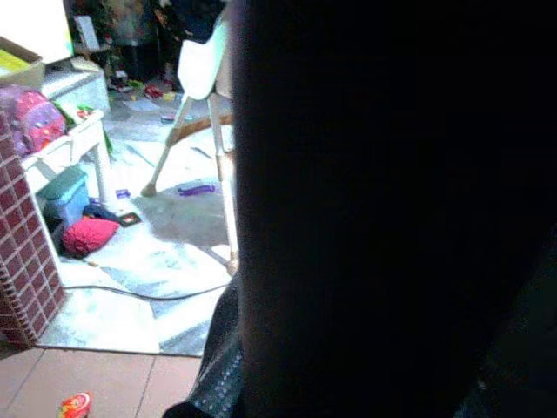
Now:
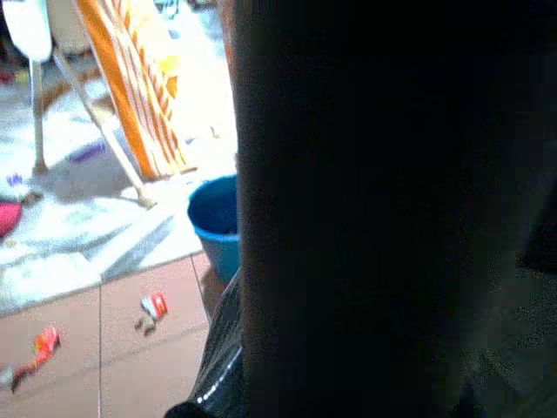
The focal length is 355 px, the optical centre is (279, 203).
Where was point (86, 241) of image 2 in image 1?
[161, 292]
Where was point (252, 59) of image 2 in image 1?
moved
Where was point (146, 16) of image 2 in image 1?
hidden
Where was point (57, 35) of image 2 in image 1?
[218, 84]
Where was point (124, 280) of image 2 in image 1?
[181, 363]
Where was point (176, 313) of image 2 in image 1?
out of view
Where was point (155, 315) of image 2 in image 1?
out of view
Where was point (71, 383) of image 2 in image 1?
out of view
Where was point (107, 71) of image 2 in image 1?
hidden
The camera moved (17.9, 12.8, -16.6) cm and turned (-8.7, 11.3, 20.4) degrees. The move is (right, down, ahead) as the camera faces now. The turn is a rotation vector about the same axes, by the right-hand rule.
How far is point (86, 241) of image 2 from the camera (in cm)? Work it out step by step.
In image 1: (161, 292)
Lens distortion: small
Corrected for the turn = (161, 292) rotated by (8.7, -11.3, -20.4) degrees = (116, 291)
Shift in y = 291 - 241 = 50 px
Pixels from centre = 291 - 203 = 88 px
Depth = (focal length * move down - pixels from centre * move ahead) / shift = (355 * 12.8 - 88 * (-16.6)) / 50 = (4544 - (-1460.8)) / 50 = 6004.8 / 50 = 120.1 cm
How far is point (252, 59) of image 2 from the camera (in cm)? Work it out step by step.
In image 1: it moved, so can't triangulate
Depth by eye ≈ 6.3 cm
